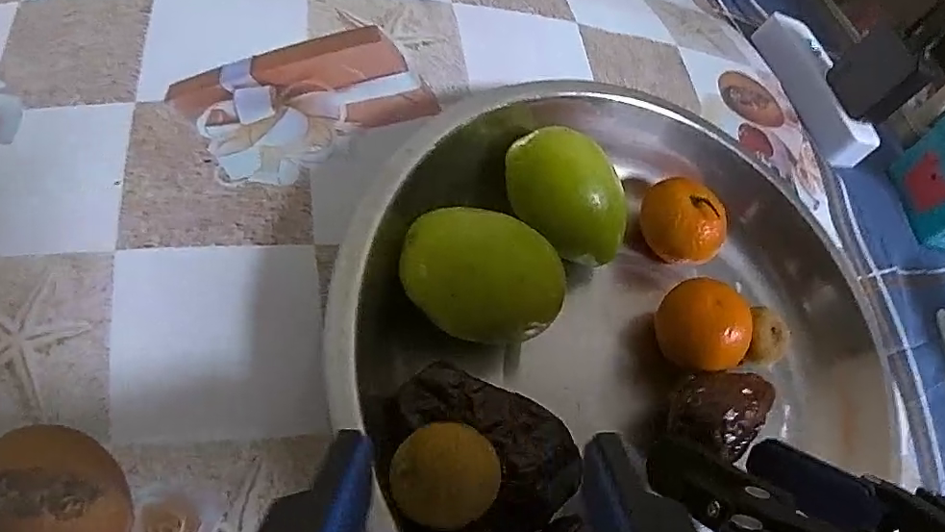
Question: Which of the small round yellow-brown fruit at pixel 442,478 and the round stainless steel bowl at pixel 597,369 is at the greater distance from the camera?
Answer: the round stainless steel bowl

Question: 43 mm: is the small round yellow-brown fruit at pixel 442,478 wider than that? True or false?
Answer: false

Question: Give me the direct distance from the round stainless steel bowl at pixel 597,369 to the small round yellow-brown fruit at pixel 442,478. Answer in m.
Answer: about 0.090 m

